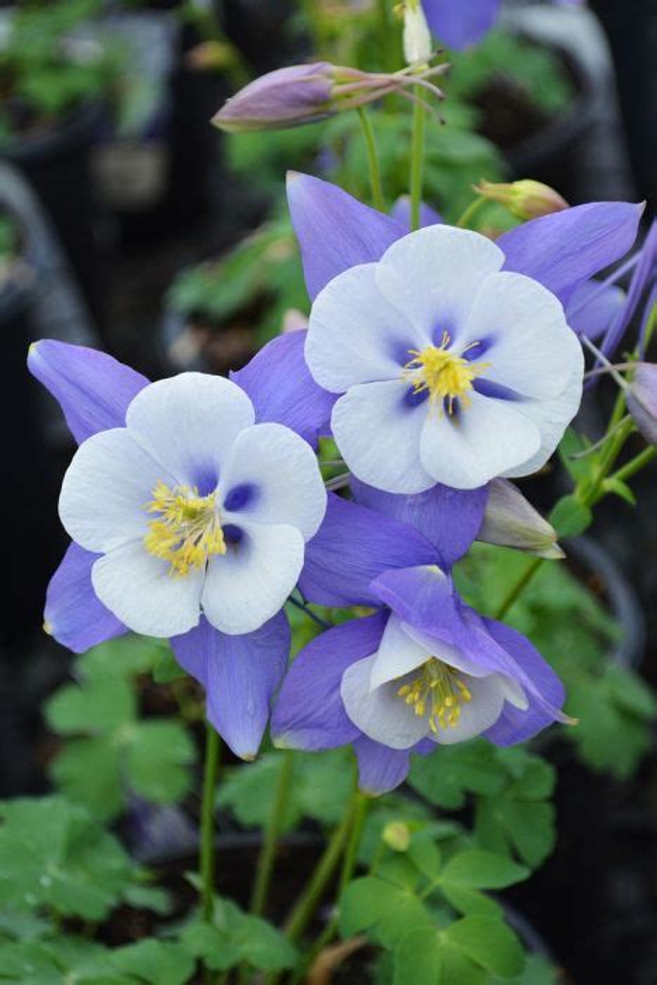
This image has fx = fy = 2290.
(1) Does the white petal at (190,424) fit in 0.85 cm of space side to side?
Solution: No.
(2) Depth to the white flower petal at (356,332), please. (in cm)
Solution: 35.6 cm.
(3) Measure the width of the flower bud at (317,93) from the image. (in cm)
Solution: 1.0 cm.
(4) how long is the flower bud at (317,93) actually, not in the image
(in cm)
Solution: 4.3 cm.
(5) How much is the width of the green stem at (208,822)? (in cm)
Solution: 0.2 cm.
